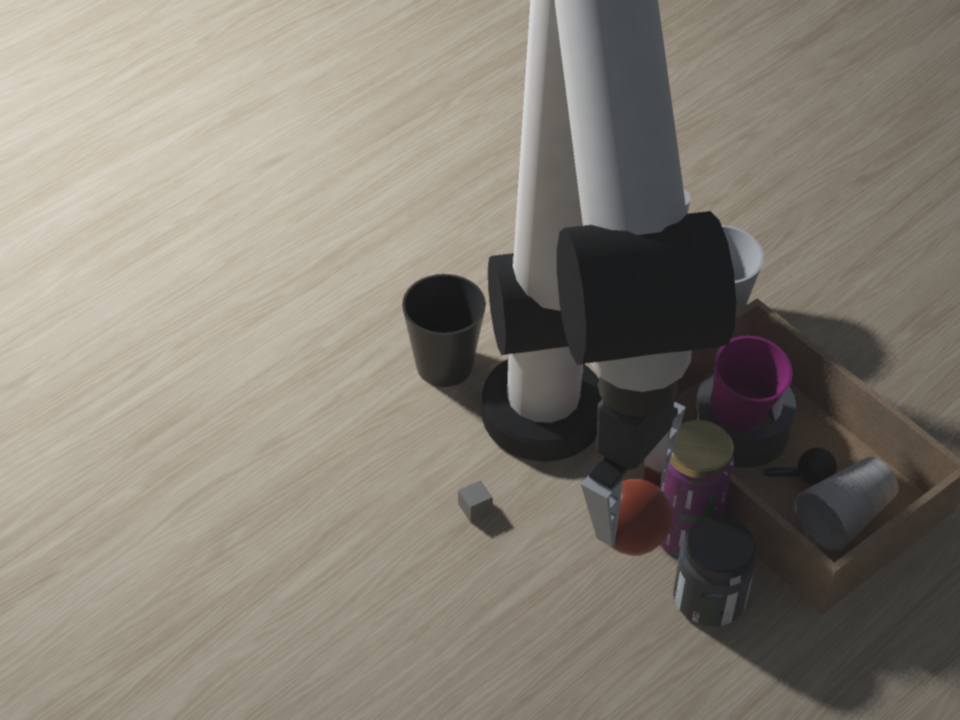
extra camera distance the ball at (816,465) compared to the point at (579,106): 0.50m
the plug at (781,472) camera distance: 1.77m
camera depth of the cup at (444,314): 1.86m
